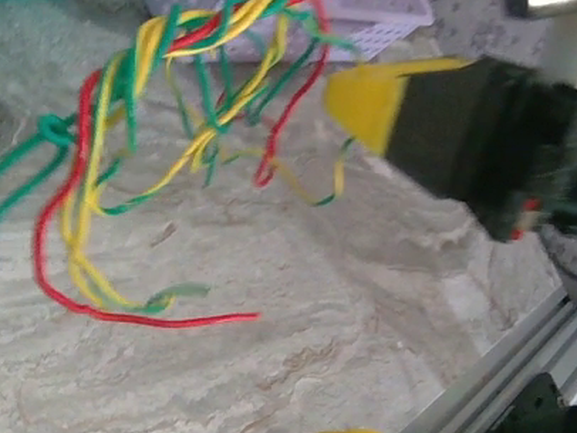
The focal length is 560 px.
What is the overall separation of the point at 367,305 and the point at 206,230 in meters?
0.144

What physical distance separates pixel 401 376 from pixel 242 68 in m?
0.278

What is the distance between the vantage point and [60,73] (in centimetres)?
36.5

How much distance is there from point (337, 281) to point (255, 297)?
0.259 feet

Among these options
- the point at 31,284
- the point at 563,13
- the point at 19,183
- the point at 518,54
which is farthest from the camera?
the point at 518,54

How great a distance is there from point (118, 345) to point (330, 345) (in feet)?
0.500

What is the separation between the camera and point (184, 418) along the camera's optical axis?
1.033 feet

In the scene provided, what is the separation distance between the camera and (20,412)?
271 millimetres

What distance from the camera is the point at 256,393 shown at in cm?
34.7

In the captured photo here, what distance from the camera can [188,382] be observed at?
12.80 inches

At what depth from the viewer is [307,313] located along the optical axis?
0.399 metres

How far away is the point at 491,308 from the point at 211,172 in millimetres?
313

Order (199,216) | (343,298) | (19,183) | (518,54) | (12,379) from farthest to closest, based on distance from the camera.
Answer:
(518,54) > (343,298) > (199,216) > (19,183) > (12,379)

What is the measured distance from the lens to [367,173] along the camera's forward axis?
0.507m

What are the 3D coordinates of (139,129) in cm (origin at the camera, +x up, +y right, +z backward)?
(5.7, -9.7, -38.2)

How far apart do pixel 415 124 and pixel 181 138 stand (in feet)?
0.692

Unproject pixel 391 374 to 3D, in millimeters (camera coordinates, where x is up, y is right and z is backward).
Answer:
(-122, 80, -421)

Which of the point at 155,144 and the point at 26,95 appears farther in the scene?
the point at 155,144

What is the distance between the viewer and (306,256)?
1.381 feet

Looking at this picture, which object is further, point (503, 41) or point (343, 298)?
point (503, 41)

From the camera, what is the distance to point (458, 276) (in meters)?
0.525

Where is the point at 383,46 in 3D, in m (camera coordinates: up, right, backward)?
(0.166, 0.093, -0.550)

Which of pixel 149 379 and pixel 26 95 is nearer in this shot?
pixel 149 379
